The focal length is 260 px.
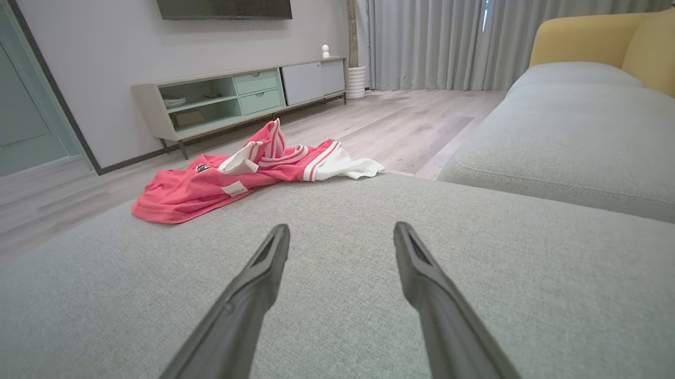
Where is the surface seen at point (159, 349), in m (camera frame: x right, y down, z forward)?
(-0.133, 0.104, 0.189)

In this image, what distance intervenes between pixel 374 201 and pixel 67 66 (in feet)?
7.078

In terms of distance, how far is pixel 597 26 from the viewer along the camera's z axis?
5.617 ft

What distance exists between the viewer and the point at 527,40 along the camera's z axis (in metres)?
2.598

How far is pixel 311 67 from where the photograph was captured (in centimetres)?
243.5

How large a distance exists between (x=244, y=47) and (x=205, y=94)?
0.603m

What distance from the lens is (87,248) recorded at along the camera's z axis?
0.321m

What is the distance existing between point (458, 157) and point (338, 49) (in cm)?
321.6

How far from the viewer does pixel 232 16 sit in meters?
2.007

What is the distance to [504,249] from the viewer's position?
22.6 cm

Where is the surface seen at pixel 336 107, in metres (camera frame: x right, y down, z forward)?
(-0.019, -1.156, 2.908)

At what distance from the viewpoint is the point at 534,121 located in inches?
23.84

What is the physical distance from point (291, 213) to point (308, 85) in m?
2.468

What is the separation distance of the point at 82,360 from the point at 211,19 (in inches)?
95.78

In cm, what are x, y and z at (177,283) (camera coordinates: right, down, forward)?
(-15.0, 6.9, 24.2)

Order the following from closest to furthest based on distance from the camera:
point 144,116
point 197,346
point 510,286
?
point 197,346, point 510,286, point 144,116

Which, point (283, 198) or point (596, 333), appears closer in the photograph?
point (596, 333)

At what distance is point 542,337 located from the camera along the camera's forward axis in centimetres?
15.6

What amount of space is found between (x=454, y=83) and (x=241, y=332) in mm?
3797

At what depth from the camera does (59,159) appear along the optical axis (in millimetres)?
2152

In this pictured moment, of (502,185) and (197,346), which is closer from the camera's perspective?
(197,346)

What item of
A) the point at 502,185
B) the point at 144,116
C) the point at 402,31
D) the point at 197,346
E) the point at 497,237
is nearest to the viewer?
the point at 197,346

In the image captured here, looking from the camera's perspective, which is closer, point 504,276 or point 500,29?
point 504,276
